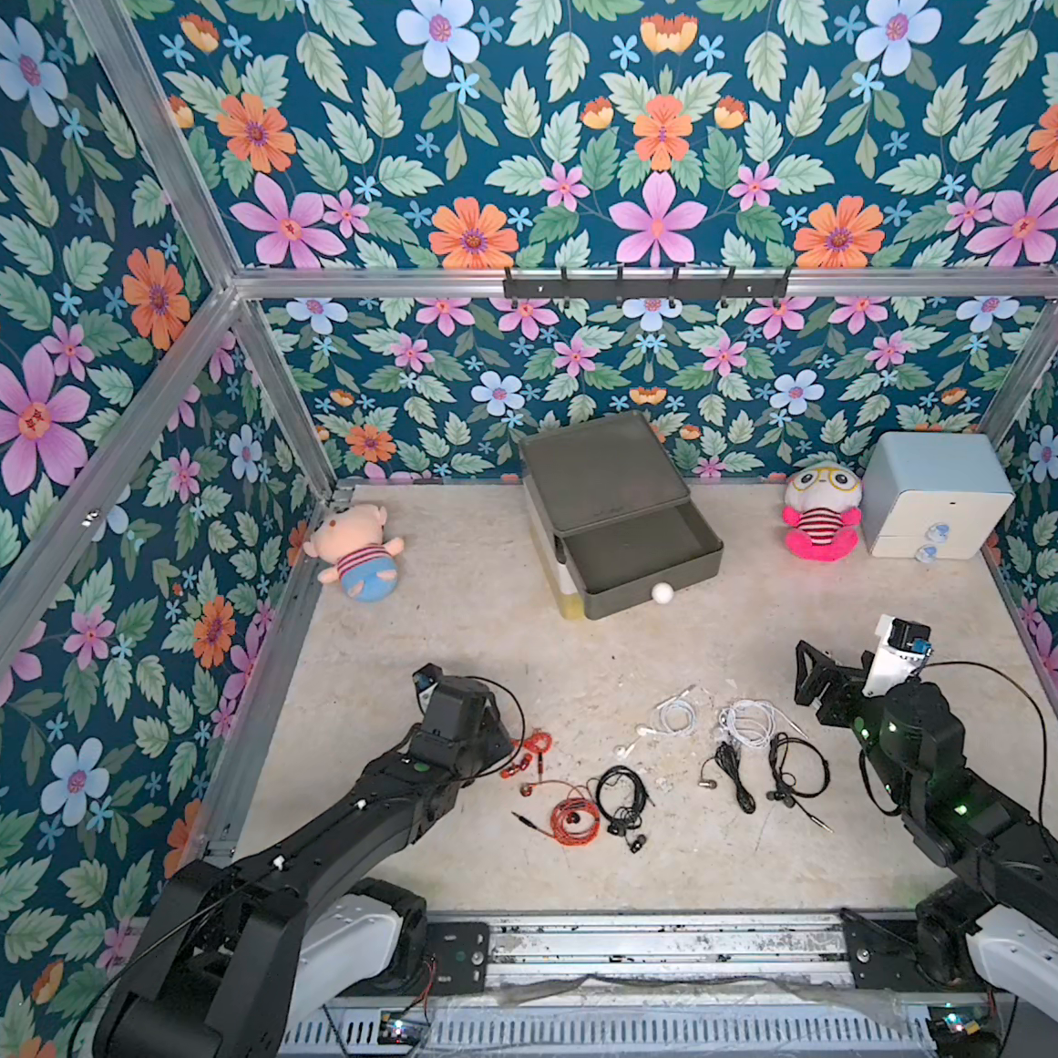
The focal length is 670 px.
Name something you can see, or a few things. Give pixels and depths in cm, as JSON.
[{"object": "pink pig plush toy", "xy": [349, 537], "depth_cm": 105.7}, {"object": "white blue mini drawer cabinet", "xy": [925, 497], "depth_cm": 100.8}]
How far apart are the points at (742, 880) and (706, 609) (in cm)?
39.4
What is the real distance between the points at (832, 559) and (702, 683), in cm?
30.7
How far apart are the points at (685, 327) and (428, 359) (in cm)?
41.2
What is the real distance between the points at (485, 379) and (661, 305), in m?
0.31
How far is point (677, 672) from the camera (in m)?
0.99
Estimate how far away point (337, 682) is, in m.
0.97
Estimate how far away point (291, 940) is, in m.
0.43
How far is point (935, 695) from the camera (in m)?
0.63
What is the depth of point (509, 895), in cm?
80.4
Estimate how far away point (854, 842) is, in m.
0.84
